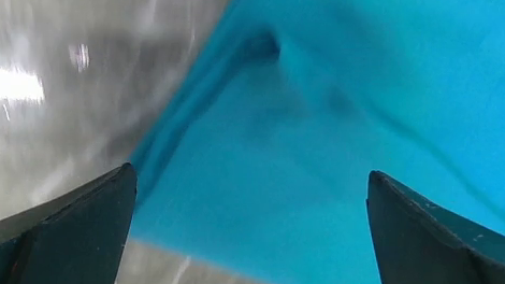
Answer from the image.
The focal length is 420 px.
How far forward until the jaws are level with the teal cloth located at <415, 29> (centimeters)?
7.9
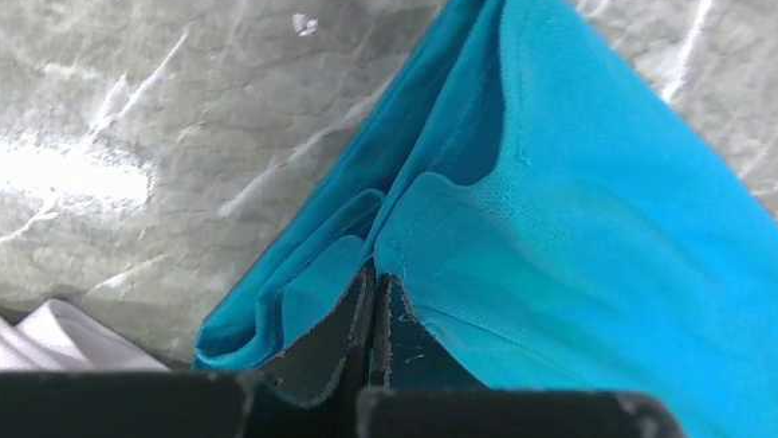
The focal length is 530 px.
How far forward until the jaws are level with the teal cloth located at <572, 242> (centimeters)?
4.4
